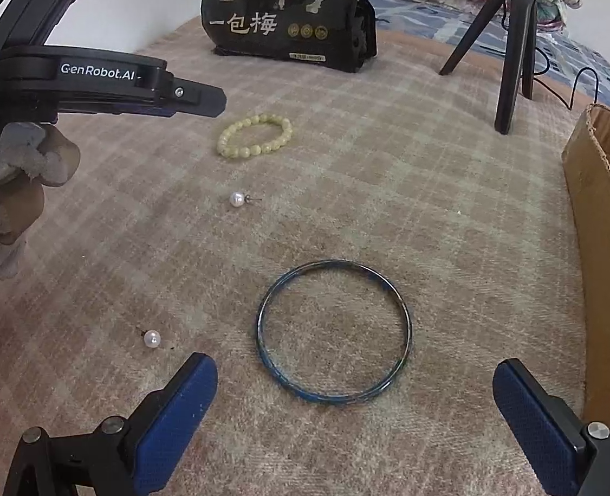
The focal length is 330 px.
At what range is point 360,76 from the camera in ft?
1.064

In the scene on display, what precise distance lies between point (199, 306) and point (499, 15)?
3.779ft

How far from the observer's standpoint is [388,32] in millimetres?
453

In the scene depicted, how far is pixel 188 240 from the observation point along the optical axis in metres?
0.184

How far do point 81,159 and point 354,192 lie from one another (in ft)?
0.846

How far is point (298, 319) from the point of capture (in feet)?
0.491

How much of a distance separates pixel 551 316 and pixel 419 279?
0.077 metres

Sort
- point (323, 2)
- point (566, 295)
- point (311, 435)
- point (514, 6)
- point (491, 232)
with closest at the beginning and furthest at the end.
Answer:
1. point (311, 435)
2. point (566, 295)
3. point (491, 232)
4. point (514, 6)
5. point (323, 2)

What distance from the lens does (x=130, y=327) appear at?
0.497 feet

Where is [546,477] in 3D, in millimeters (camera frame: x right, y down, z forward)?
(58, 58, 52)

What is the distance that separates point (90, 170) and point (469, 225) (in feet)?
0.980

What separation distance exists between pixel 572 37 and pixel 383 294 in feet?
5.350

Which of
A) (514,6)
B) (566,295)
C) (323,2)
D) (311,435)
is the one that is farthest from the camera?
(323,2)

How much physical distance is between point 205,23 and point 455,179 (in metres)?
0.404

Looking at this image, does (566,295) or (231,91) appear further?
(231,91)

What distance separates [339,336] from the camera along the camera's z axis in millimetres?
142

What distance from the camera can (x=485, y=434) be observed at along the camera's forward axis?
0.107 m

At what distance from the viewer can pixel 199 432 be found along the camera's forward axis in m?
0.118

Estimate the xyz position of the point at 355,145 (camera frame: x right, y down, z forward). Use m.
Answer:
(0.035, -0.075, 0.234)

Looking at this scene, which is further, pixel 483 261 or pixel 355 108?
pixel 355 108

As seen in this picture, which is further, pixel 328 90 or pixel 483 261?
pixel 328 90

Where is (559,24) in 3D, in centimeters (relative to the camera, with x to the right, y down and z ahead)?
(74.8, -71.8, 62.6)

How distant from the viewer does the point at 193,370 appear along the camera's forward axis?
0.095 m
